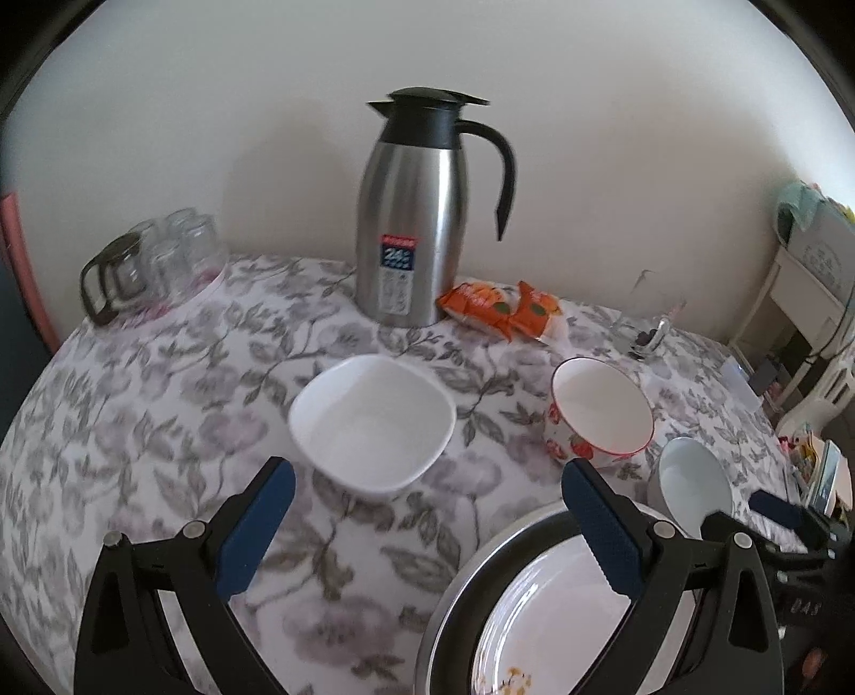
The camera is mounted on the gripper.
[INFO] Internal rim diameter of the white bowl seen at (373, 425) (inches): 4 inches
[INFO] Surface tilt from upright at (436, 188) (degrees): 13°
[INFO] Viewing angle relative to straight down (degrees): 48°
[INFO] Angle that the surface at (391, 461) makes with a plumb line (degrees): 86°
